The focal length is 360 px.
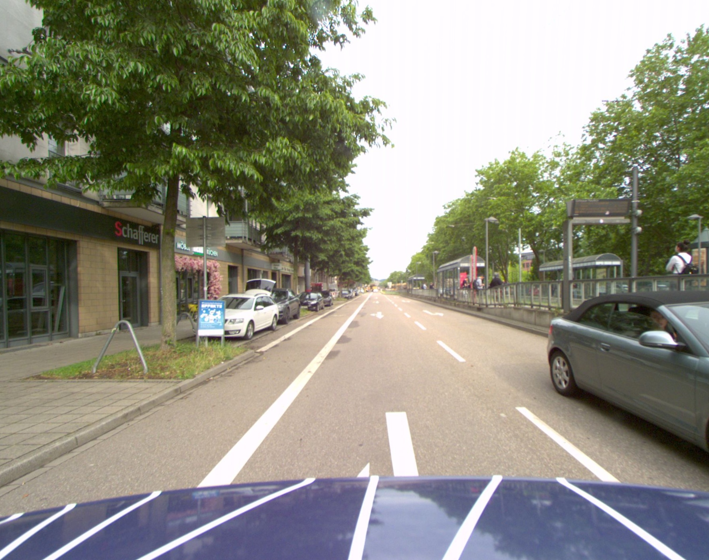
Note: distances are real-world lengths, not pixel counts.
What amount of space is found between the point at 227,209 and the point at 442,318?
1255 centimetres

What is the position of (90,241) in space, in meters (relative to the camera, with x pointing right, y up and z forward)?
(-8.24, 1.17, 12.01)

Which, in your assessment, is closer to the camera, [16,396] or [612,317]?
[612,317]

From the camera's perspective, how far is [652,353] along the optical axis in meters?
3.52

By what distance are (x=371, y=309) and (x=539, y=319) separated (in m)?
17.1

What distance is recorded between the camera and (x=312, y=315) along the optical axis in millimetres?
23733

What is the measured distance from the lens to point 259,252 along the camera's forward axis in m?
28.4

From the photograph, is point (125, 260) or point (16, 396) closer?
point (16, 396)

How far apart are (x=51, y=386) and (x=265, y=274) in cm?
2470

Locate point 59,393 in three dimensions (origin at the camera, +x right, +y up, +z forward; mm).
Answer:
(-4722, -1838, 6076)

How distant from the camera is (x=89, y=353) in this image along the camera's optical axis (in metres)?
9.64

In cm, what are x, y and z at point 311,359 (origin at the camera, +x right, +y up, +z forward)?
(-103, -198, 908)

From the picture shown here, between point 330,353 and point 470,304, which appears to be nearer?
point 330,353

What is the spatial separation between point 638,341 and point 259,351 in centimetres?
913

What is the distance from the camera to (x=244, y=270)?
24.9 m

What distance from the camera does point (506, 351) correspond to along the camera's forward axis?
879cm

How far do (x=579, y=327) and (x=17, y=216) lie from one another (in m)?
12.4

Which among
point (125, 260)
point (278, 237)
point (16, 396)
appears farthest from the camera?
point (278, 237)

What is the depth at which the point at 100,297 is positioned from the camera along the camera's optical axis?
12.3 m

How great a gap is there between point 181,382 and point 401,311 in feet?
62.2

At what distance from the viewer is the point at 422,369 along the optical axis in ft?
24.2

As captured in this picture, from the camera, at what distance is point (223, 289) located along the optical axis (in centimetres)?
2172

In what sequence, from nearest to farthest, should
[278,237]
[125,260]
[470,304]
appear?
1. [125,260]
2. [470,304]
3. [278,237]
